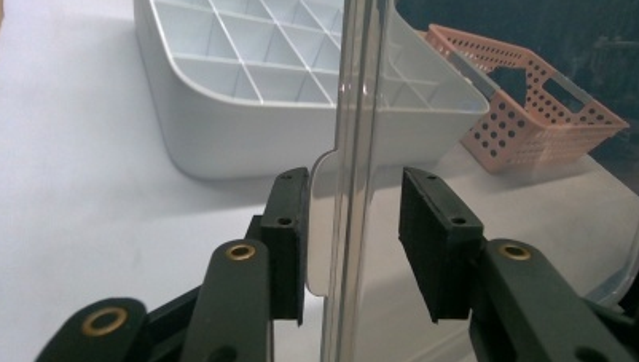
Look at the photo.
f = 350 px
farther from lens, the point at (411, 230) or the point at (69, 227):
the point at (69, 227)
farther from lens, the point at (18, 118) or the point at (317, 278):
the point at (18, 118)
farther from lens, the point at (258, 166) or the point at (348, 292):
the point at (258, 166)
d(the point at (69, 227), the point at (258, 166)):
11.7 cm
depth of the point at (109, 166):
22.1 cm
Euclidean the point at (348, 292)–the point at (411, 230):
2.4 cm
Distance (the point at (18, 118), the point at (317, 278)):
23.6 cm
